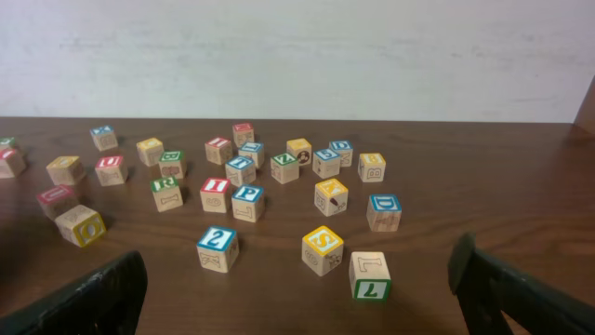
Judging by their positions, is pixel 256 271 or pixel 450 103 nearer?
pixel 256 271

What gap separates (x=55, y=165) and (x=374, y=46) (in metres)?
0.528

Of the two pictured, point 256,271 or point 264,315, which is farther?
point 256,271

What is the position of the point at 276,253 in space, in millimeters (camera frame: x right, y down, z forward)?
(-19, 90, 313)

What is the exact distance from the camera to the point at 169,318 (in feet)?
0.828

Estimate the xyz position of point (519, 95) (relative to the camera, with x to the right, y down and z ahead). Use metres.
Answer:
(0.434, -0.137, 0.577)

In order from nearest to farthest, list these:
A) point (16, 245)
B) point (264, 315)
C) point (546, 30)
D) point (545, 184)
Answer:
point (264, 315)
point (16, 245)
point (545, 184)
point (546, 30)

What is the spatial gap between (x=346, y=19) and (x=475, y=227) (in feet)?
1.261

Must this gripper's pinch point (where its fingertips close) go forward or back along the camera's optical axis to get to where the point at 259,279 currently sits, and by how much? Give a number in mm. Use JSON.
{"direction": "forward", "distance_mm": 190}

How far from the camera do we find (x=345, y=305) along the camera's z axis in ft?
0.854

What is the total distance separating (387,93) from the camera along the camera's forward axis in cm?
58.2

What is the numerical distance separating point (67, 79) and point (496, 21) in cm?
79.7

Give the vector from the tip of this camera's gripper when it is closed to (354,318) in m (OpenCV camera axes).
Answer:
(0.050, 0.092, 0.156)

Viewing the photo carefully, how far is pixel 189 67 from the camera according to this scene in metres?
0.565

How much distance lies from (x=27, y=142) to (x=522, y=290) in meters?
0.708

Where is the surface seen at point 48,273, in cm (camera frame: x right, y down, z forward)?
(-24.2, 10.5, 29.4)

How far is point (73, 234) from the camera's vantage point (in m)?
0.307

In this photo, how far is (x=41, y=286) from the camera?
0.282 meters

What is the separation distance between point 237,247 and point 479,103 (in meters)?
0.547

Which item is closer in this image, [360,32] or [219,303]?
[219,303]

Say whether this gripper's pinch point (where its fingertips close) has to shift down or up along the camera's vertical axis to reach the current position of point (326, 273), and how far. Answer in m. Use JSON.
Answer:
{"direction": "down", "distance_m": 0.067}

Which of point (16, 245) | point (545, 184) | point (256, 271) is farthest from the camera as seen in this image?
point (545, 184)

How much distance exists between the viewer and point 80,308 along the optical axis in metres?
0.065

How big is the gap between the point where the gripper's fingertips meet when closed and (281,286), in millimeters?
199

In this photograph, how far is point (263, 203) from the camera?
36.2 cm

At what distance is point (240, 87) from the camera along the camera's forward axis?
58.4cm

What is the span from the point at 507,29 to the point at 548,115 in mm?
210
